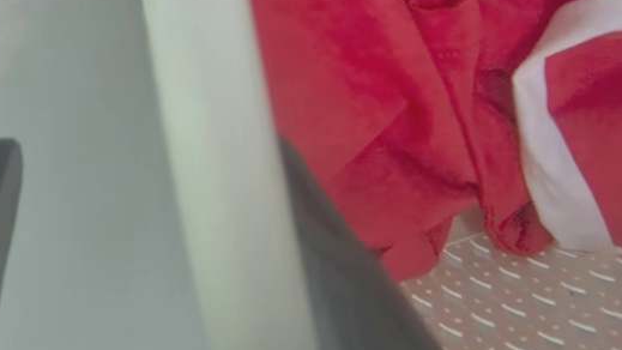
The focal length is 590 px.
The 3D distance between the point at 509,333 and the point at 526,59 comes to 0.10 m.
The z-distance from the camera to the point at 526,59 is 0.24 m.
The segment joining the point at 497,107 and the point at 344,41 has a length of 0.07 m.
